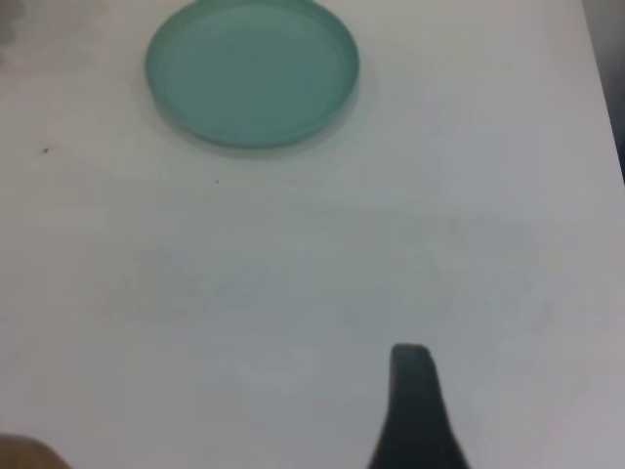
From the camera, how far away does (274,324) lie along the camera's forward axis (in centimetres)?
45.2

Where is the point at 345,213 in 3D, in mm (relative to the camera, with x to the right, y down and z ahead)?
(32, -22, 506)

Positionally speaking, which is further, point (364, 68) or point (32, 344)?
point (364, 68)

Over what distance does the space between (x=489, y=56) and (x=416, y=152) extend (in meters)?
0.151

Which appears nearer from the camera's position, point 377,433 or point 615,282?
point 377,433

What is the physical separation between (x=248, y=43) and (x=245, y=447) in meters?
0.394

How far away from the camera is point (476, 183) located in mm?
525

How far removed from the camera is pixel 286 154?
0.536m

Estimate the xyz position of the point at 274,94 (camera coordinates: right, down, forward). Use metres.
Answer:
(-0.031, -0.139, 0.570)

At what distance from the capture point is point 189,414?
0.417m

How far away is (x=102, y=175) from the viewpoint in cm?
52.0

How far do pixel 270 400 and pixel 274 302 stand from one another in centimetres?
7.6

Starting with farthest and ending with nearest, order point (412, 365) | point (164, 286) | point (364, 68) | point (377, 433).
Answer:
point (364, 68), point (164, 286), point (377, 433), point (412, 365)

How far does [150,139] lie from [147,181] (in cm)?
4.7

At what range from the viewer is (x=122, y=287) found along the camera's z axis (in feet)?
1.529

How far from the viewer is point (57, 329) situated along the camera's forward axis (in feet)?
1.467

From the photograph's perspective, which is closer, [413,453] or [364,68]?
[413,453]

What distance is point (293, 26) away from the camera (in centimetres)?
61.5

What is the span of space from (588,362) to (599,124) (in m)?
0.241

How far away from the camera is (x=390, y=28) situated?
0.623 meters

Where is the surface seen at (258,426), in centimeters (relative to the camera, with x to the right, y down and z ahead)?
(-3.4, 13.0, 41.4)

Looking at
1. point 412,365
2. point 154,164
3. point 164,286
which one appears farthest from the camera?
point 154,164

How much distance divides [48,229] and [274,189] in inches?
7.45
